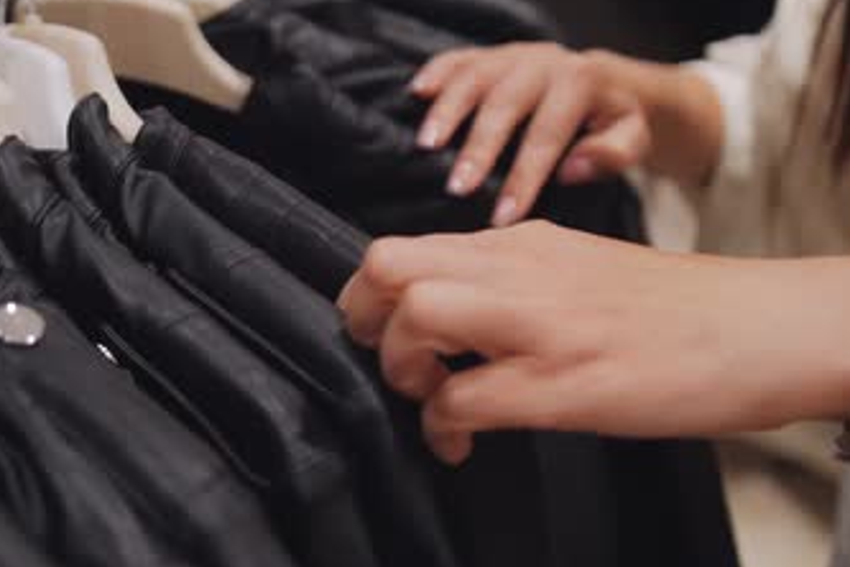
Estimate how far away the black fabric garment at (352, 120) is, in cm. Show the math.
Edge pixels: (228, 21), (635, 240)
True span ≈ 25.0 cm
Apparent span = √((635 - 228)² + (240 - 21)²) = 462 px
Focal length ≈ 1180 px
Distance = focal length × true span / apparent span = 1180 × 25.0 / 462 = 63.9 cm
